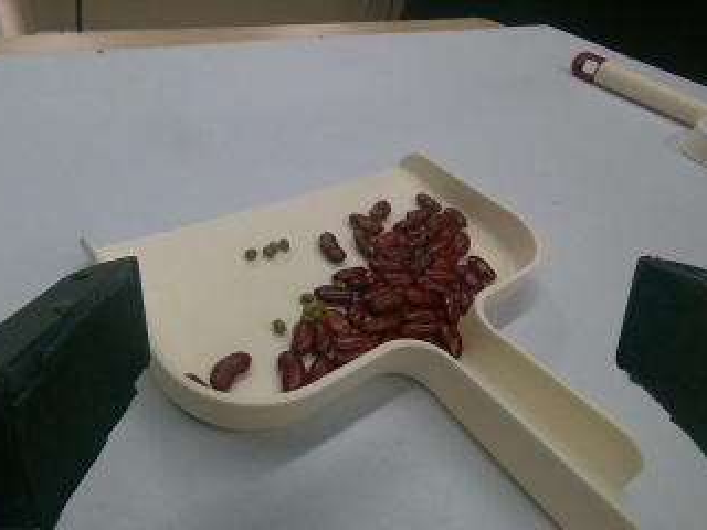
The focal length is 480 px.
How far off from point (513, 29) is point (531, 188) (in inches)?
17.11

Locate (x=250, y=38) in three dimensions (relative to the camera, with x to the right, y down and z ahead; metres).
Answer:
(-0.099, -0.217, 0.454)

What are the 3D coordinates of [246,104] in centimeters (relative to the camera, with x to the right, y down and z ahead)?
(-7.0, -10.4, 30.8)

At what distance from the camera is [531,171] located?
31.0cm

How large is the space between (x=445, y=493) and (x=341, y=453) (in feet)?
0.103

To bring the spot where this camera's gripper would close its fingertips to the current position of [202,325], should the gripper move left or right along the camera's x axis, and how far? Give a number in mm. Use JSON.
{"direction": "left", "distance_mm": 57}

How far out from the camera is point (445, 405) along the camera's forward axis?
158mm

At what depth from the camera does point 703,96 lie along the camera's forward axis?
52.8 cm

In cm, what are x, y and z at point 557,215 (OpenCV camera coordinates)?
(11.3, -2.8, 27.2)

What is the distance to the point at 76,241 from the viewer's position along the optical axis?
18.5 cm

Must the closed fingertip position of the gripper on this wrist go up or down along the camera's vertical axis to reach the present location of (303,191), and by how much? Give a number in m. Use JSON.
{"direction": "up", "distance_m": 0.045}

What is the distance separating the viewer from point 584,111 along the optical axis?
1.380ft

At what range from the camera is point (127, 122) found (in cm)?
26.3

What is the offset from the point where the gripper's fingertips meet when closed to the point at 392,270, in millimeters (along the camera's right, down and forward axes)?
(11, -5, 85)

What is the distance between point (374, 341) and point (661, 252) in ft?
0.607

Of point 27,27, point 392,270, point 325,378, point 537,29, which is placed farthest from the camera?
point 27,27

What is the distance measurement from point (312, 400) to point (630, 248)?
206 mm

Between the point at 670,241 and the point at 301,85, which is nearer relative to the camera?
the point at 670,241

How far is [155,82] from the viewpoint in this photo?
31.1cm

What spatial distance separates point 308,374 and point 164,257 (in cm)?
7.8

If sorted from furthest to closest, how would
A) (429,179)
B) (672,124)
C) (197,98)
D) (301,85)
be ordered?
(672,124)
(301,85)
(197,98)
(429,179)

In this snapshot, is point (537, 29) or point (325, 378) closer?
point (325, 378)

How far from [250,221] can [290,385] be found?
90 millimetres

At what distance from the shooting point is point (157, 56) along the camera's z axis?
1.140 ft

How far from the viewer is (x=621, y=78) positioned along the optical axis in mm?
458

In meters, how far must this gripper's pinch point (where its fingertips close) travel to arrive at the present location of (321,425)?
0.054
